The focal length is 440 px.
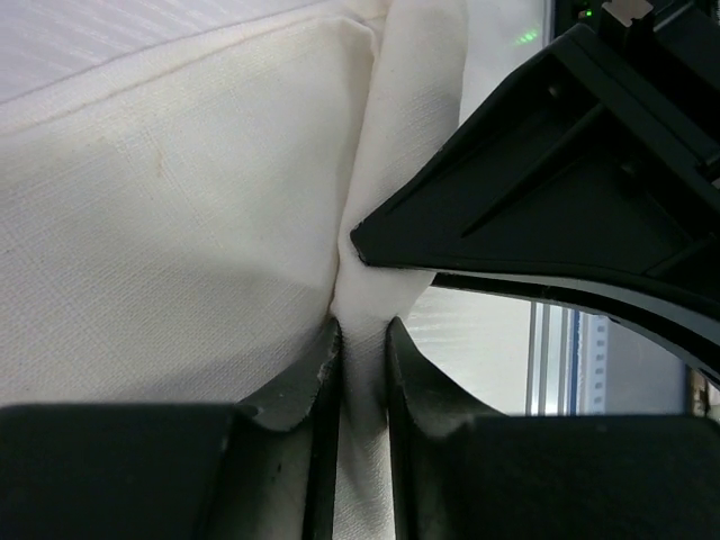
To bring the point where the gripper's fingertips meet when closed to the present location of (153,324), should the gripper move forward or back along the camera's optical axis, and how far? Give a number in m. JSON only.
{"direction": "back", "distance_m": 0.036}

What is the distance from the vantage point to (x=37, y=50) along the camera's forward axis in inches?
3.75

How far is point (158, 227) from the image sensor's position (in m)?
0.113

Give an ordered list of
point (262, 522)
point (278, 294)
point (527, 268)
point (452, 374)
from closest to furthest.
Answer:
point (262, 522) → point (527, 268) → point (278, 294) → point (452, 374)

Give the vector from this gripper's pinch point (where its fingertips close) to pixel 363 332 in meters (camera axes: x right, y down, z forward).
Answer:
(0.001, 0.000, -0.010)

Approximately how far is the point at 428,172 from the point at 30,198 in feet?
0.328

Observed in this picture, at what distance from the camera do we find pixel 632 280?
0.335ft

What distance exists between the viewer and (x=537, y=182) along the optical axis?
120mm

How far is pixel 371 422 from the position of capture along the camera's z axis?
13.7 cm

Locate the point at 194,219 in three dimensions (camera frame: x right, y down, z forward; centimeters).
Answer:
(-4.7, -1.4, 12.0)

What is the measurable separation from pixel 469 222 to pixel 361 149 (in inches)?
2.03

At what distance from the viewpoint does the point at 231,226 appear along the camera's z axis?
128 mm

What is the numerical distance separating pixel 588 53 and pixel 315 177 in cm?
8.6

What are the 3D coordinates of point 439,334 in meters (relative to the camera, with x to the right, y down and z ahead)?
(0.033, 0.029, 0.202)

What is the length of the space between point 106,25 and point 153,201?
0.043 metres

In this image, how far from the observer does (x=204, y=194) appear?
0.122 metres

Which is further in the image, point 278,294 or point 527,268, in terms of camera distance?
point 278,294

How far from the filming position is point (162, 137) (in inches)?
4.49

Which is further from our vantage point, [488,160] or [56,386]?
[488,160]

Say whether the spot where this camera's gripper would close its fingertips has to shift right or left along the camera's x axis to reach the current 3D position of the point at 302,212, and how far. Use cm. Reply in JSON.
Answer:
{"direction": "left", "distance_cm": 1.9}

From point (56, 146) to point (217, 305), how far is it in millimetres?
54

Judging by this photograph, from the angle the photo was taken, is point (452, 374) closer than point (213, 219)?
No

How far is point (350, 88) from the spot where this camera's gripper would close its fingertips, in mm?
86

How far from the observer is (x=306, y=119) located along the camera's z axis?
0.481 ft

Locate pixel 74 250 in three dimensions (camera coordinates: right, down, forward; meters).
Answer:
(-0.067, -0.005, 0.100)

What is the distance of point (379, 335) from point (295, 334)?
2.8 cm

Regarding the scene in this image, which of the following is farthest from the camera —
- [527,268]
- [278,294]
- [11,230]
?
[278,294]
